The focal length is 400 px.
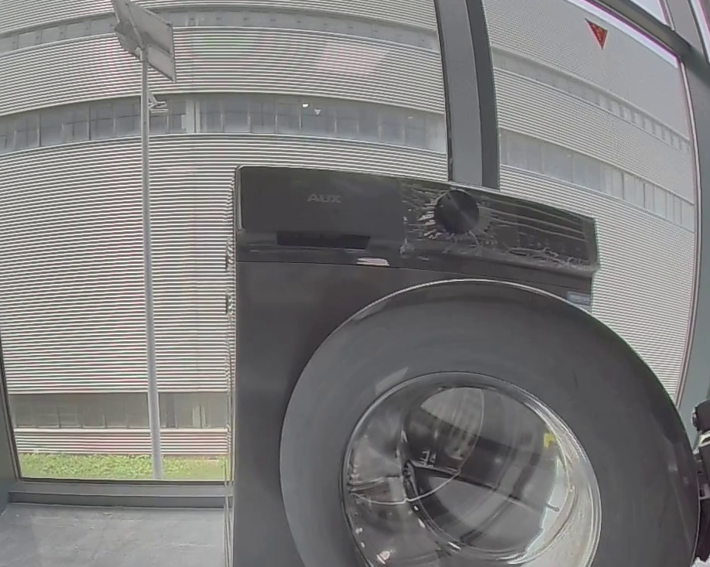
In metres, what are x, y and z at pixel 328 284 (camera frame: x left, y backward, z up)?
(0.033, -0.528, -0.001)

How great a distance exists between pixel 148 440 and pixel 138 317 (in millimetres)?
390

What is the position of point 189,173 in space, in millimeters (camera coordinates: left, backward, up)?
(439, -1089, 329)

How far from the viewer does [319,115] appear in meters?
1.21

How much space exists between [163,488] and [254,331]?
2.919 ft

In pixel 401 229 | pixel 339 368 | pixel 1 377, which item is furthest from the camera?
pixel 1 377

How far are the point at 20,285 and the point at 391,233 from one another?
41.80 inches

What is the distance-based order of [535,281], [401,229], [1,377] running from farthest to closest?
1. [1,377]
2. [535,281]
3. [401,229]

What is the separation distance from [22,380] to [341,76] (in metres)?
1.35

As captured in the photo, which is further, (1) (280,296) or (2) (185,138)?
(2) (185,138)

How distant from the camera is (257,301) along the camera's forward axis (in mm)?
499

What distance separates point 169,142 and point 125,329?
0.56 metres

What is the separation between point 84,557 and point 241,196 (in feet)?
3.09

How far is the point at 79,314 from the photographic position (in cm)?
97.9

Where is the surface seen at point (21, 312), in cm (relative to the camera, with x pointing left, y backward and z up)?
(95.5, -91.5, -2.7)

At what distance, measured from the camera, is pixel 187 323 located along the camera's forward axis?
108.6 cm

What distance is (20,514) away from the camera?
0.76m

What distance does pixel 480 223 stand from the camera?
23.51 inches

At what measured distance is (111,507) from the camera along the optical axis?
36.35 inches

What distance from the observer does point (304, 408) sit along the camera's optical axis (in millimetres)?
486

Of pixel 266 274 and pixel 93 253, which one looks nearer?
pixel 266 274

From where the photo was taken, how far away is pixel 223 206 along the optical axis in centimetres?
111.5

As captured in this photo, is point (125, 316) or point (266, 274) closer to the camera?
point (266, 274)
